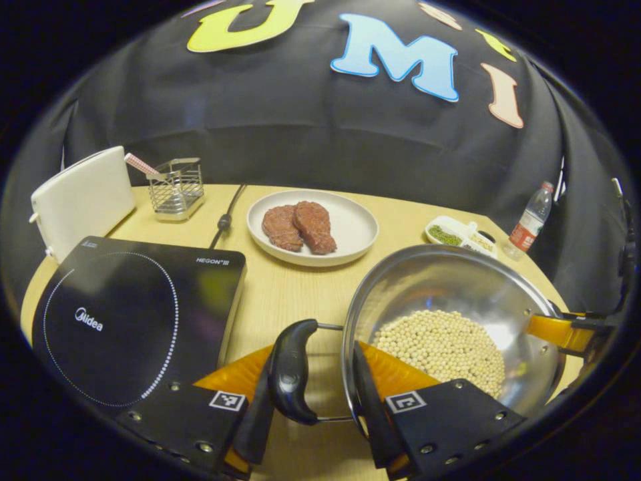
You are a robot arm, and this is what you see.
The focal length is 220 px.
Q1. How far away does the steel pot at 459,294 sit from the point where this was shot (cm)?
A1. 22.4 cm

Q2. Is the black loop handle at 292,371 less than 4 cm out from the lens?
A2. no

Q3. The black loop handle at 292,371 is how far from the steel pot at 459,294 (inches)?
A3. 9.2 in

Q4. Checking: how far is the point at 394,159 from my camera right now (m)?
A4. 0.516 m

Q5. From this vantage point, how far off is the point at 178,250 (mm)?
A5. 186 mm

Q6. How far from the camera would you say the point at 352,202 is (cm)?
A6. 40.1 cm

